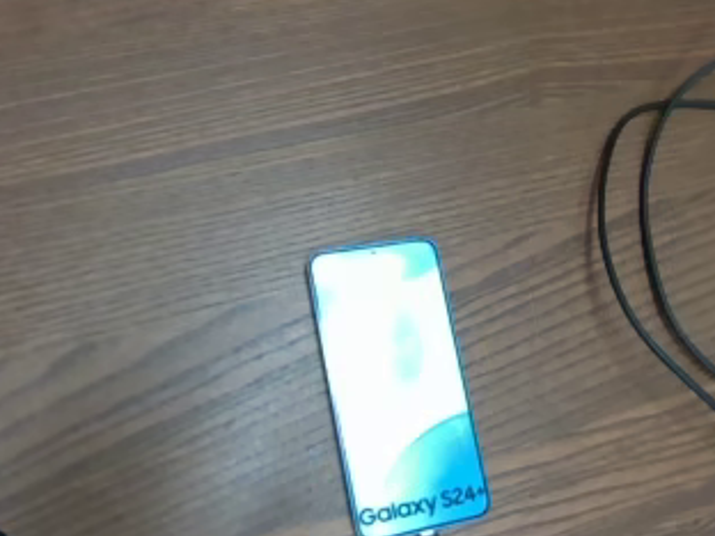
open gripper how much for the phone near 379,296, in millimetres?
74

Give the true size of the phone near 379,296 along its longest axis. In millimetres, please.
156

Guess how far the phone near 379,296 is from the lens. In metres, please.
0.41

